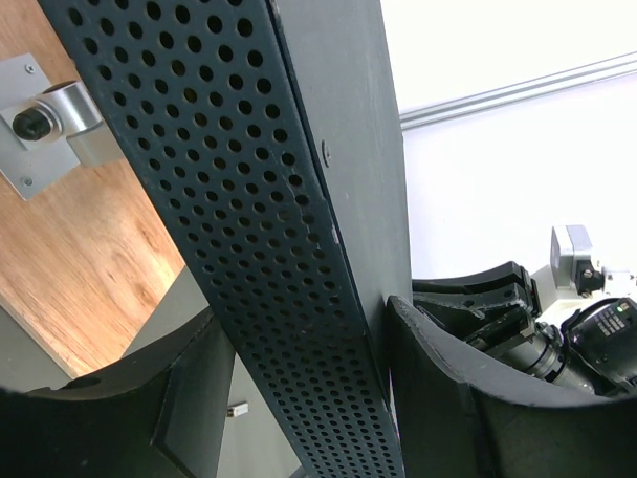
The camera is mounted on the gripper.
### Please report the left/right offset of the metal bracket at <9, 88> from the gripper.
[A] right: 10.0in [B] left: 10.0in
[B] left: 10.0in

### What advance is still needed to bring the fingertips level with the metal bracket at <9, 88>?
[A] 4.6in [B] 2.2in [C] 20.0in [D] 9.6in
[D] 9.6in

